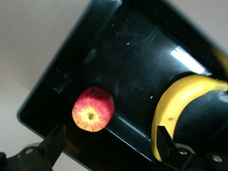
In the gripper frame, what is the left/right and up/down move toward the banana at (179, 106)?
A: 10.5 cm left / 0.6 cm up
B: 10.5 cm right / 0.6 cm up
Answer: B
How far should you strafe to line up with the red apple at (93, 109)?
A: 3.2 cm left
B: 3.2 cm right
Answer: A
Up or down relative to the camera picture to get the arm pointing at the box at (111, 31)?
A: up
B: down
Answer: A
Looking down the gripper's axis, how far ahead of the tips is the banana at (179, 106)?
A: 5.0 cm
B: 8.8 cm
C: 15.5 cm
D: 27.3 cm
Answer: B
